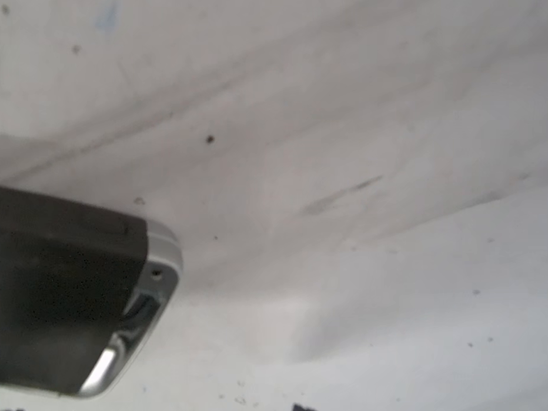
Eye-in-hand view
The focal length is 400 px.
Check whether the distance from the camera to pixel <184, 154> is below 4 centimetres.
Nope.
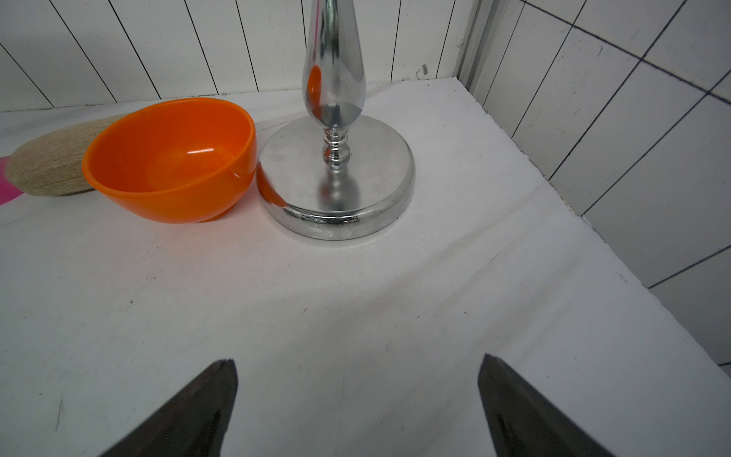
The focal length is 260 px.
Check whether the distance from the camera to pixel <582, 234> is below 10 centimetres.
Nope.
